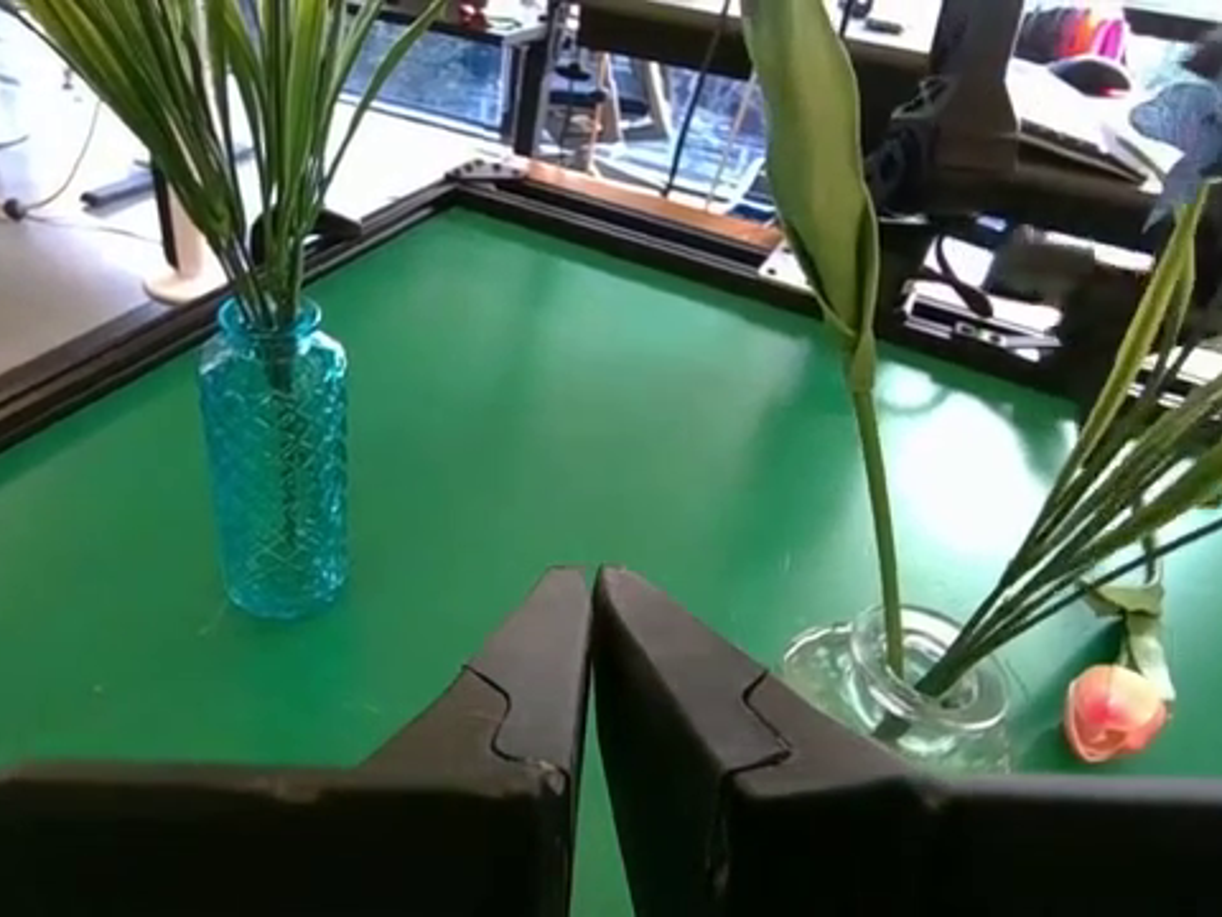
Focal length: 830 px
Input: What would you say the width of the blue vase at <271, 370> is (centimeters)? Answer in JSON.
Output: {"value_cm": 4.9}
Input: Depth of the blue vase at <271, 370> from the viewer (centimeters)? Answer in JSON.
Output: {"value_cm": 27.6}
